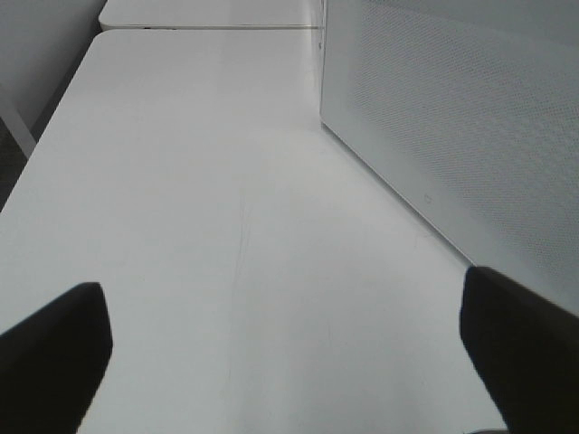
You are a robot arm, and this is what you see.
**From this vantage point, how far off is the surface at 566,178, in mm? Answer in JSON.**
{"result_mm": 288}

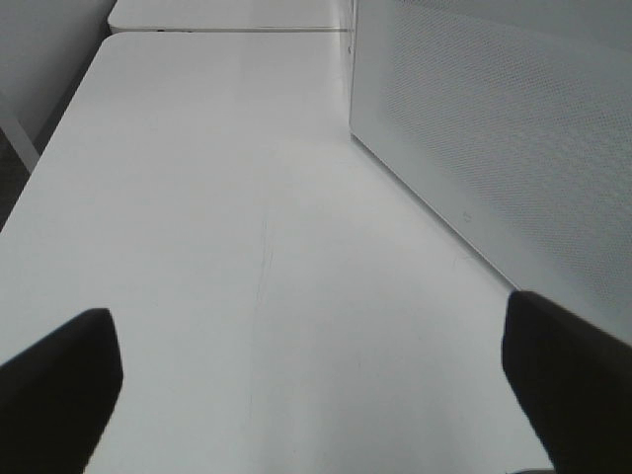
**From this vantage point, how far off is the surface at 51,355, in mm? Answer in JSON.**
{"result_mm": 93}

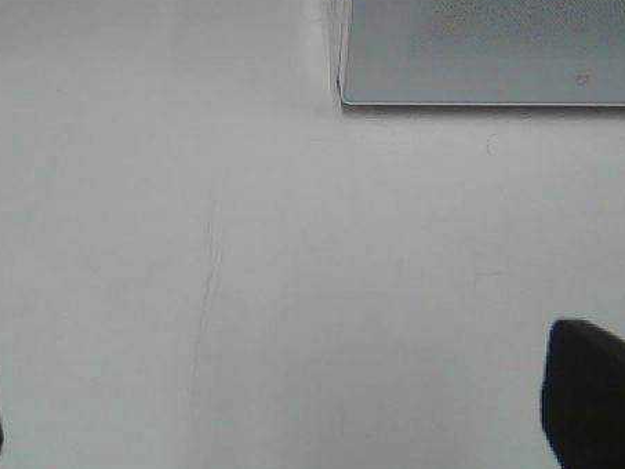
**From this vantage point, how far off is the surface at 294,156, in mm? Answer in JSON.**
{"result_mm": 510}

